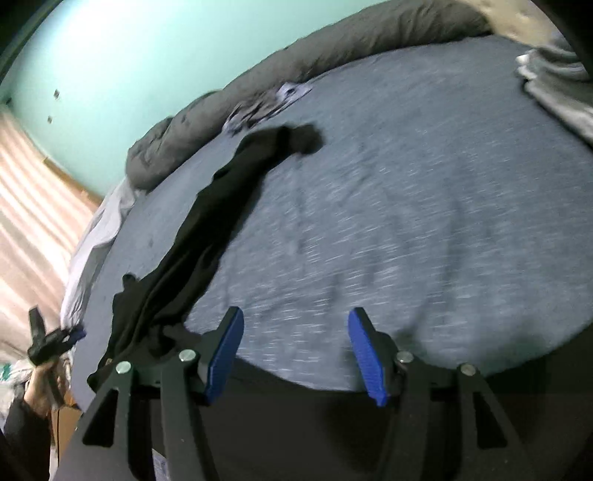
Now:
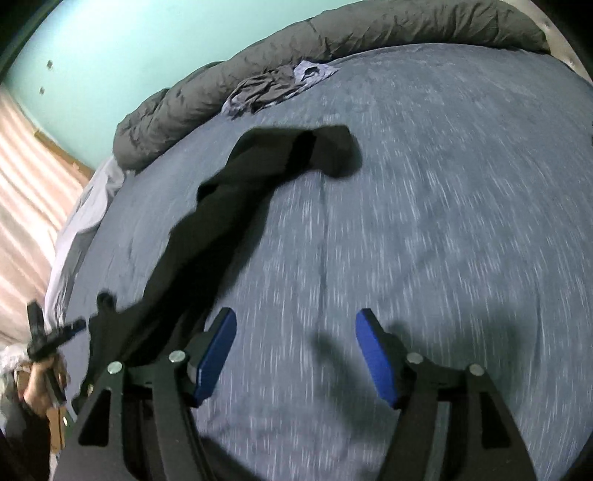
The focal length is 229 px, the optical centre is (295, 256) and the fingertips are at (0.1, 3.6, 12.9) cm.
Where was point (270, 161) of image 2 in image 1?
[262, 151]
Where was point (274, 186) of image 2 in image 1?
[266, 168]
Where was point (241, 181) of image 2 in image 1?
[242, 166]
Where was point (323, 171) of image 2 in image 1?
[298, 151]
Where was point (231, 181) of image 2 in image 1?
[235, 168]
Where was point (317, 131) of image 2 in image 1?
[291, 127]
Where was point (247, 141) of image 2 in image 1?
[245, 142]
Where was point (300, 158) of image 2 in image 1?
[282, 146]
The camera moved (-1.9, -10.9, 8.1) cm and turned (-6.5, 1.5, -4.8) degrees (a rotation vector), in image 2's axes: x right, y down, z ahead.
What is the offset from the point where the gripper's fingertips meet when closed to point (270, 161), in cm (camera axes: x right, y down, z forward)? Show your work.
In image 1: (262, 151)
Lens distortion: too large to triangulate
Estimated depth ≈ 25.1 cm
Right of the camera ≈ -3.0 cm
Down from the camera ≈ -11.2 cm
From the fingertips = (right, down, depth) - fingertips = (-3.0, -11.2, 25.1) - (0.1, 3.6, 12.9) = (-3.1, -14.8, 12.2) cm
If I closed now, would that point be between the fingertips? no
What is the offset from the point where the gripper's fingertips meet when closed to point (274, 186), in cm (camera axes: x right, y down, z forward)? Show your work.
In image 1: (266, 168)
Lens distortion: too large to triangulate
Estimated depth ≈ 27.6 cm
Right of the camera ≈ -2.6 cm
Down from the camera ≈ -8.8 cm
From the fingertips = (right, down, depth) - fingertips = (-2.6, -8.8, 27.6) - (0.1, 3.6, 12.9) = (-2.7, -12.4, 14.7) cm
If I closed now, would that point be between the fingertips? no
